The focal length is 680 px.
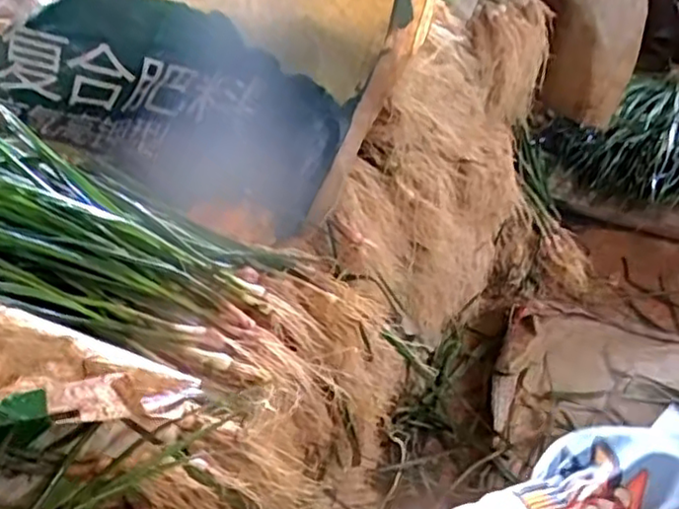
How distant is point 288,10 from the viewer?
0.791 meters

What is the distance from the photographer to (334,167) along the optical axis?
2.462ft

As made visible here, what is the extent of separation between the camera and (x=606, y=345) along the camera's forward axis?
3.390 feet

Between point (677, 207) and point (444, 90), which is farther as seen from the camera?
point (677, 207)

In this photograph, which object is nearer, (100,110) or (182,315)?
(182,315)

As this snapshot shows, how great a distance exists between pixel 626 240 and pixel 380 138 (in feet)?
2.197

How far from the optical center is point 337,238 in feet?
2.385

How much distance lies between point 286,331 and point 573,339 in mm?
634

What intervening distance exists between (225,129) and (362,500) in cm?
45.7

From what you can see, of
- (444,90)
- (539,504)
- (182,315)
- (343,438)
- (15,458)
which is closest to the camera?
(539,504)

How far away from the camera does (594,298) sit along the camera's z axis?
1.122 metres

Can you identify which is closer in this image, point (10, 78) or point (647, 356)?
point (10, 78)

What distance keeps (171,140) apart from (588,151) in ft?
2.711

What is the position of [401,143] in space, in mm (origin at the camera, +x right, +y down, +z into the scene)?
(74, -131, 817)

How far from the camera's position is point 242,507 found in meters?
0.466

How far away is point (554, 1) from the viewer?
104.0 cm

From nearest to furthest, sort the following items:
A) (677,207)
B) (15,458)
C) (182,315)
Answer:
1. (15,458)
2. (182,315)
3. (677,207)

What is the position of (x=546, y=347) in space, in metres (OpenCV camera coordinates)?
(0.321, 0.144, 1.024)

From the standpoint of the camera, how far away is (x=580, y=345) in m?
1.030

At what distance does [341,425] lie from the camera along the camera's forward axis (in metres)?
0.610

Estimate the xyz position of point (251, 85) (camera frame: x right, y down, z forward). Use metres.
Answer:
(-0.097, -0.188, 0.784)

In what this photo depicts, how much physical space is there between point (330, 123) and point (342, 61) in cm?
8.4

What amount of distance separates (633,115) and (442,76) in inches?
25.64
